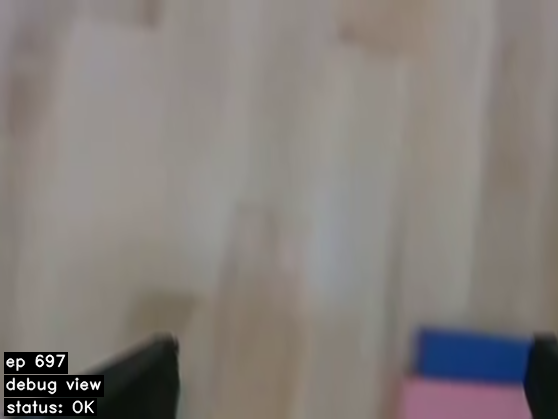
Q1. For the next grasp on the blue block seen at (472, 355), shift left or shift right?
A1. Pretty sure it's right.

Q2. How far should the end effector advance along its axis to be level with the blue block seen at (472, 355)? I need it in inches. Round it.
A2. 5in from the fingertips.

